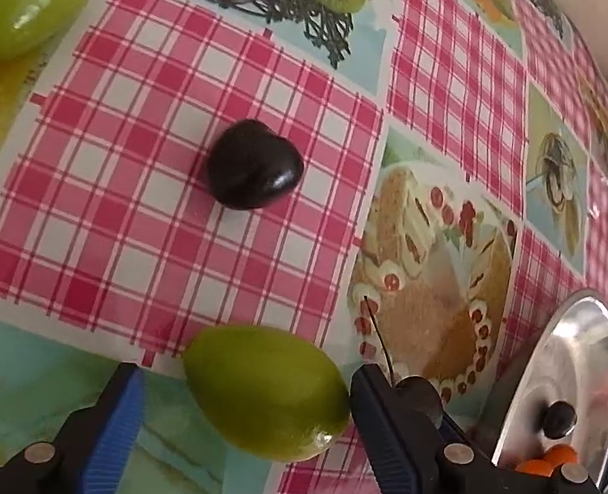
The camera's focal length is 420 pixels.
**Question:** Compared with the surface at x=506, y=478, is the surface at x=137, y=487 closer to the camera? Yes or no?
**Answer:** No.

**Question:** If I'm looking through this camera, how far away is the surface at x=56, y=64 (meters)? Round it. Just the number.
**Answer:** 0.11

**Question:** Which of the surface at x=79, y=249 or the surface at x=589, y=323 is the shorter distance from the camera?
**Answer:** surface at x=79, y=249

